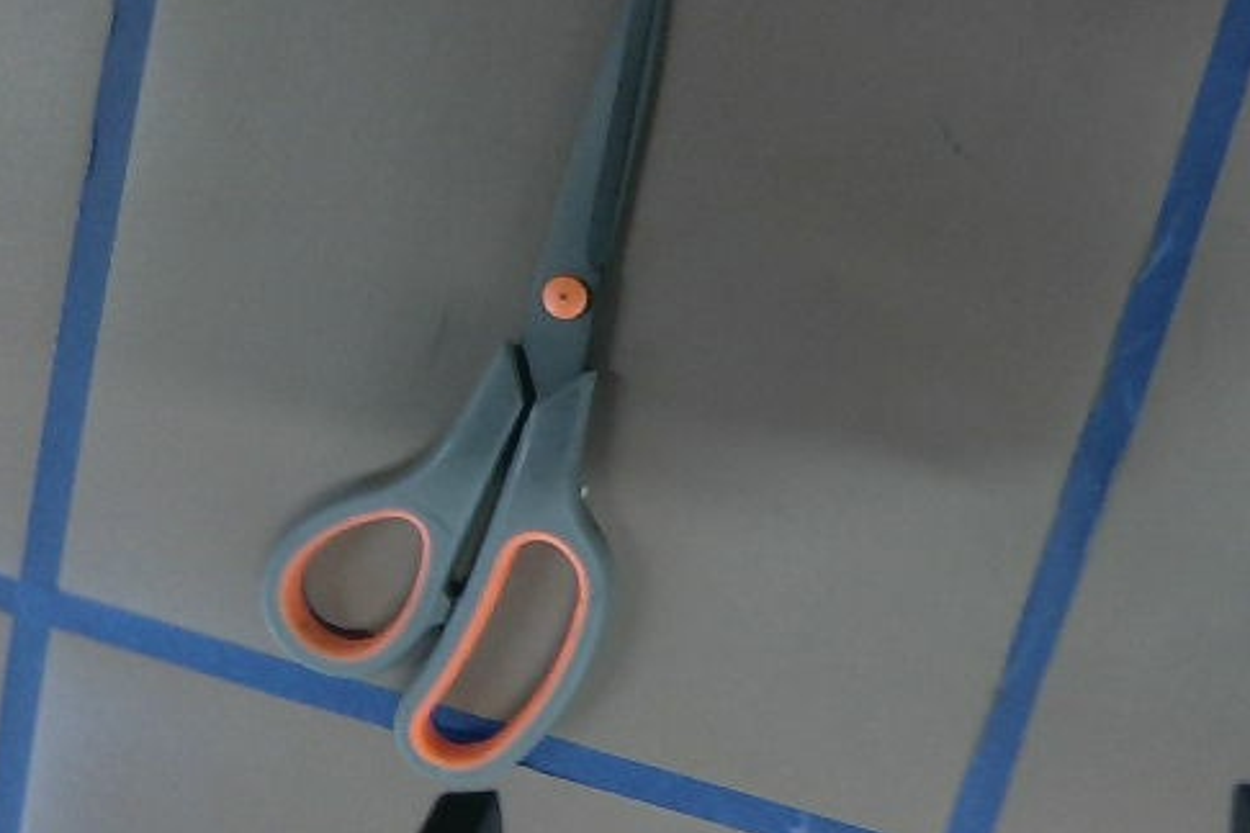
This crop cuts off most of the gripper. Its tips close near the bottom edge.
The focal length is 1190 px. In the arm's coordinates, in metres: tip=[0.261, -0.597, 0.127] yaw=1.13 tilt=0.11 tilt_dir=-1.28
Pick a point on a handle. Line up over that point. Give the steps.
Handle: pixel (538, 512)
Where the gripper would land: (859, 542)
Offset right in the picture ~ -0.074 m
Offset up in the picture ~ 0.009 m
Picture right, in the arm's axes = (cos(yaw), sin(yaw)) = (cos(1.13), sin(1.13)) = (0.427, 0.904)
Picture up, in the arm's axes = (-sin(yaw), cos(yaw)) = (-0.904, 0.427)
Move = offset right * picture right + offset up * picture up = -0.074 * (0.427, 0.904) + 0.009 * (-0.904, 0.427) = (-0.040, -0.063) m
Target = tip + move = (0.261, -0.597) + (-0.040, -0.063) = (0.221, -0.660) m
Distance to move = sqrt((-0.040)**2 + (-0.063)**2) = 0.075 m
Lined up before moving (within 0.02 m)? 0.075 >= 0.02, so no
